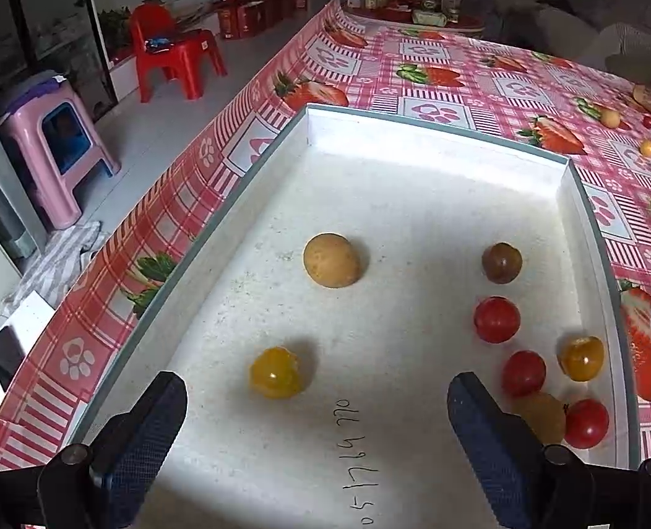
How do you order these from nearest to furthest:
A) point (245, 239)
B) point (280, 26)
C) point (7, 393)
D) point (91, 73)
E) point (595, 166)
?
point (7, 393)
point (245, 239)
point (595, 166)
point (91, 73)
point (280, 26)

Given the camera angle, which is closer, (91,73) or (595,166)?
(595,166)

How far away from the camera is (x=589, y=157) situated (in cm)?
30.5

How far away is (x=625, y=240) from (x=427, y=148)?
0.565 ft

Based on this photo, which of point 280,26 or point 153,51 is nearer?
point 153,51

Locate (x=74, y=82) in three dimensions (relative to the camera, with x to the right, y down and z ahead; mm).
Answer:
(-1191, -881, 1388)

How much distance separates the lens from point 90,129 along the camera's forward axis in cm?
114.4

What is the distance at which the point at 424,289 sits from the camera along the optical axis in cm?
19.4

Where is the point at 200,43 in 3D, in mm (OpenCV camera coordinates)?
(-634, -1136, 1650)

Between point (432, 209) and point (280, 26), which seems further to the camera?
point (280, 26)

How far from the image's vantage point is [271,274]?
202 millimetres

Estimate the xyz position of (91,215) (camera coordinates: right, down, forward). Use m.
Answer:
(-0.807, -0.176, 1.141)

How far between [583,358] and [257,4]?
3.363 metres

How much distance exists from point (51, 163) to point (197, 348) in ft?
4.011

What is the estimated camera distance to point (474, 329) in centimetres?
17.7

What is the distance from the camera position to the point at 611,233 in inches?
9.07

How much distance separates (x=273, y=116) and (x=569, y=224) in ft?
0.816

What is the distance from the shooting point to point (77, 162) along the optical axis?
1101 millimetres

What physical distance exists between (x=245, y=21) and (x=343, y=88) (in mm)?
2811

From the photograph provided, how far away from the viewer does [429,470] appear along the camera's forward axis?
0.430 feet

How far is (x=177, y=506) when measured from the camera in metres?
0.120

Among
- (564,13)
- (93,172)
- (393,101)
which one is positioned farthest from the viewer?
(564,13)

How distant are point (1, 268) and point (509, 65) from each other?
1.365 metres
